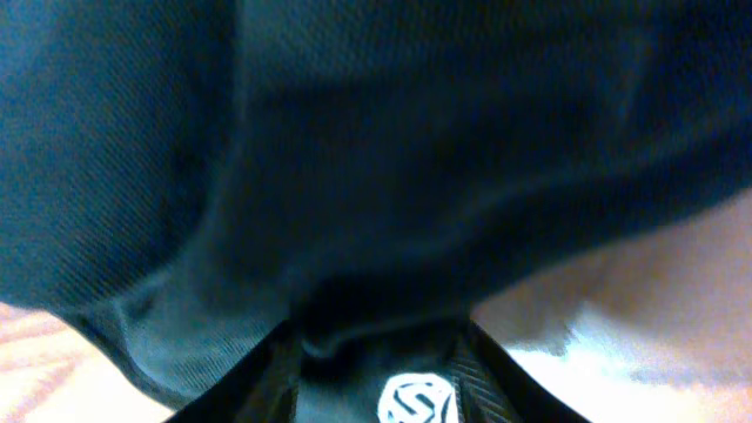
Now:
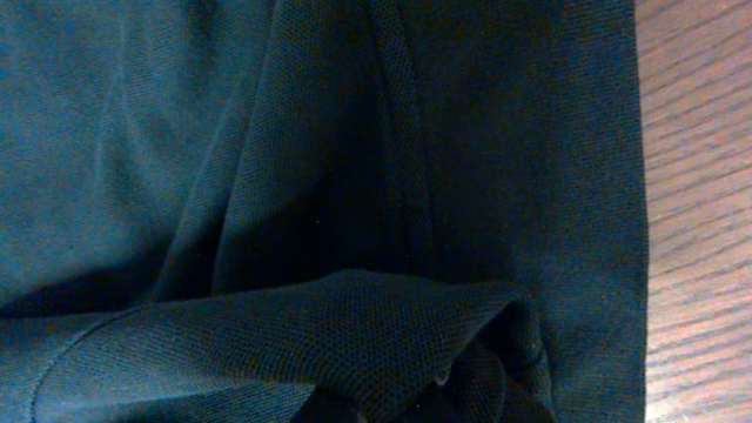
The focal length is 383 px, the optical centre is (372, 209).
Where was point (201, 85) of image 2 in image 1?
out of view
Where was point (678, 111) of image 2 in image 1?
out of view
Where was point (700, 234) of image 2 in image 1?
out of view
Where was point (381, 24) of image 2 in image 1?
out of view
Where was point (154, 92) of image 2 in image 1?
out of view
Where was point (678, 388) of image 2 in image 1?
out of view
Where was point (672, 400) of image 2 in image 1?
out of view
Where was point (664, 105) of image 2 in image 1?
out of view
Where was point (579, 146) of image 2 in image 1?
out of view
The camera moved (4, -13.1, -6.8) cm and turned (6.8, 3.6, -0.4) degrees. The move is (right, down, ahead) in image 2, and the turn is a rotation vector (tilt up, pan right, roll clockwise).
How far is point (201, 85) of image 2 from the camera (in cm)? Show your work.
Same point in image 1: out of view, so can't triangulate
Depth ≈ 12.6 cm
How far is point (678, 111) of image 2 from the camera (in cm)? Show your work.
Same point in image 1: out of view, so can't triangulate
Depth ≈ 10.1 cm
